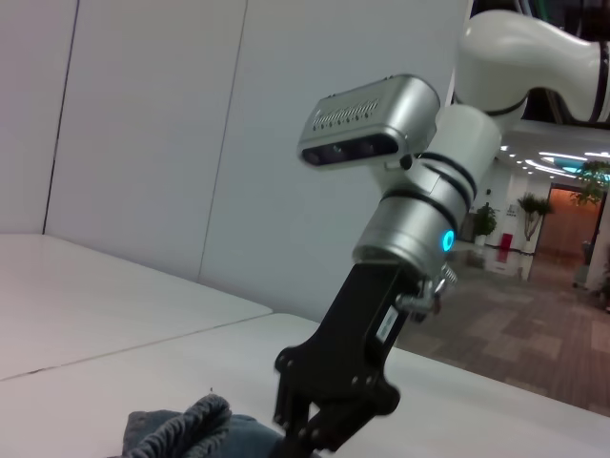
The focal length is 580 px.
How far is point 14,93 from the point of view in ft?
3.688

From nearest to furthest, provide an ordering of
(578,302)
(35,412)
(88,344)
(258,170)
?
(35,412) → (88,344) → (258,170) → (578,302)

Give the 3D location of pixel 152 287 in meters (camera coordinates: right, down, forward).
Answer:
(-0.244, 0.092, 0.968)

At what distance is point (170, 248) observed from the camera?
3.687ft

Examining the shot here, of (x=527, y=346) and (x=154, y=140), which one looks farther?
(x=527, y=346)

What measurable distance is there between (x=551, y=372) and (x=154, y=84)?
3.045m

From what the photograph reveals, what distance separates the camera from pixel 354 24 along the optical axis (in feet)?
3.118

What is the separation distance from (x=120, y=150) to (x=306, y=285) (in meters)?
0.481

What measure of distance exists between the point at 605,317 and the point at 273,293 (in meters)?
5.389

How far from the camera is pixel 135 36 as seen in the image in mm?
1144

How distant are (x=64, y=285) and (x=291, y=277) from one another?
36.3 centimetres

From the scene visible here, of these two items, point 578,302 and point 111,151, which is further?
point 578,302

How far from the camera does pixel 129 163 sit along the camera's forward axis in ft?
3.805

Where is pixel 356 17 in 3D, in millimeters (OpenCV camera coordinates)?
(94, -349, 948)

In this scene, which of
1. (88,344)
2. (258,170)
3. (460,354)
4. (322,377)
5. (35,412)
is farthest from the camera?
(460,354)

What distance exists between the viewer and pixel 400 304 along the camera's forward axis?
0.396m

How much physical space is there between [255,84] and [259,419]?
0.656 meters

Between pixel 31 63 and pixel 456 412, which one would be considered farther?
pixel 31 63

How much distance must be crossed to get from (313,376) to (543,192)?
6402 mm

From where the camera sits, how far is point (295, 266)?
1.005 metres

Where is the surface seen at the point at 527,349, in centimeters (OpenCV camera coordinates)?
(148.6, 76.3, 381.3)

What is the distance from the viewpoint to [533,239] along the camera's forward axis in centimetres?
624.1

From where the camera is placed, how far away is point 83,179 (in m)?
1.209
